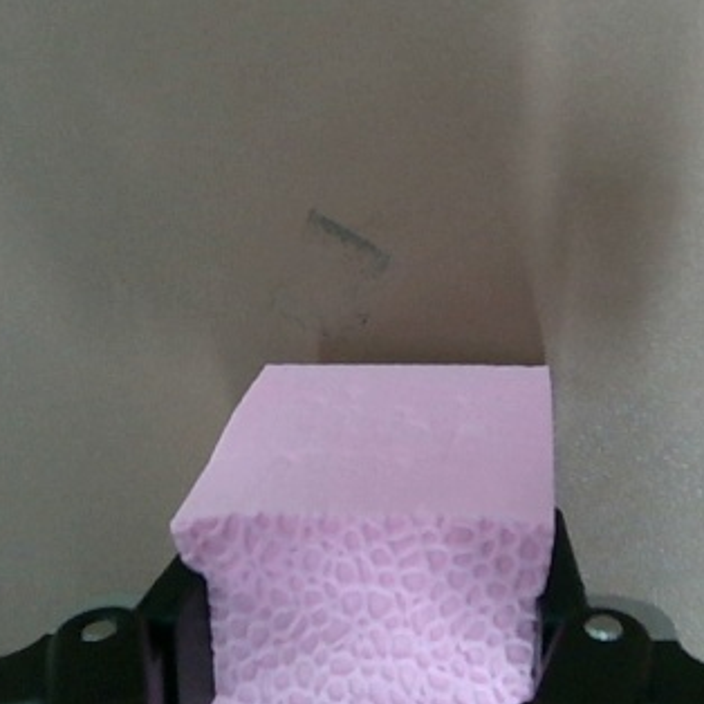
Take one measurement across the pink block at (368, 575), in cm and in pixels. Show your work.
True size ≈ 5.1 cm
Edges: (205, 575), (543, 575)
Apparent size = 543 - 205 = 338 px
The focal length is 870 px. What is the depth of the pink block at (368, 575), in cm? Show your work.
Distance = focal length * true size / apparent size = 870 * 5.1 / 338 = 13.1 cm
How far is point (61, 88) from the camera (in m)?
0.186
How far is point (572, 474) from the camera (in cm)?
19.0
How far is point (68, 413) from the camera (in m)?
0.205
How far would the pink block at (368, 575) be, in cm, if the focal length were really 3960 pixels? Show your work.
Distance = focal length * true size / apparent size = 3960 * 5.1 / 338 = 59.8 cm
